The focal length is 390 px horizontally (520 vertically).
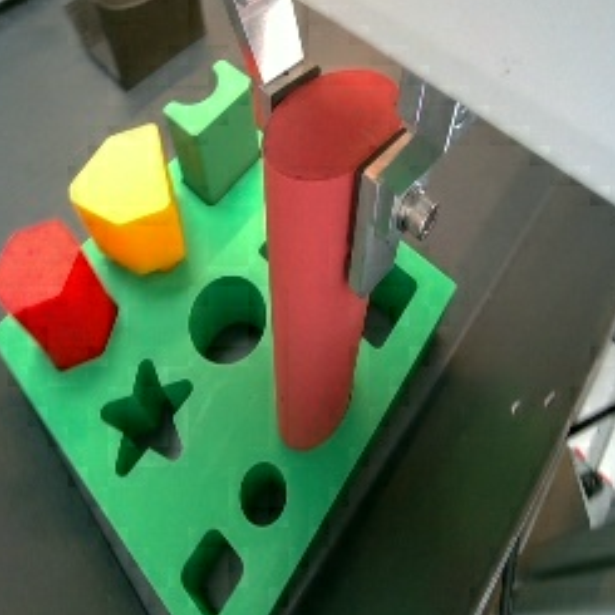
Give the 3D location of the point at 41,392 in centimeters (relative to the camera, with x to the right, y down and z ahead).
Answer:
(-16.8, 4.1, 24.4)

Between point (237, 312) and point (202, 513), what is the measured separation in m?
0.124

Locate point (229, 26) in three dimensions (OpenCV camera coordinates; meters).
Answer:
(-0.098, -0.267, 0.493)

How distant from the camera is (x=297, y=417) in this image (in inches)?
7.82

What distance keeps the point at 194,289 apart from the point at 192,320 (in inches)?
0.64

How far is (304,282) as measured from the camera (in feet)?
0.462

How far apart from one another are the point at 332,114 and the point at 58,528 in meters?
0.250

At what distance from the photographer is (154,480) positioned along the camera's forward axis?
22.3 cm

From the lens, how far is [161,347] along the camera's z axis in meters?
0.257

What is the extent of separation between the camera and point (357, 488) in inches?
10.45

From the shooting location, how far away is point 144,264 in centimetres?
26.2

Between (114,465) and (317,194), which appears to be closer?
(317,194)

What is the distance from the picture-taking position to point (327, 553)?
9.77 inches

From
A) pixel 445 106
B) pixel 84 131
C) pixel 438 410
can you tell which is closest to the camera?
pixel 445 106

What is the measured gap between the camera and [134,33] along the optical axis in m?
0.416

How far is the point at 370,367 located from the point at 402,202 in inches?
5.91

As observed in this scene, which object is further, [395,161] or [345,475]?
[345,475]

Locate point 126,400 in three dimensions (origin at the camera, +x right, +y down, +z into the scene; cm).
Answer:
(-11.5, 4.4, 24.6)

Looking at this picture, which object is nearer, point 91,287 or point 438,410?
point 91,287

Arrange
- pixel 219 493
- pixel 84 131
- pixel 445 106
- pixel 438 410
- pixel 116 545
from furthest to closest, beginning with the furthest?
1. pixel 84 131
2. pixel 438 410
3. pixel 116 545
4. pixel 219 493
5. pixel 445 106

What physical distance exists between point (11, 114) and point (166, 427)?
0.349 metres

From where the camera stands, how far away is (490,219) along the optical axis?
36.9 centimetres

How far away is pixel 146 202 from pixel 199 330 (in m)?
0.079
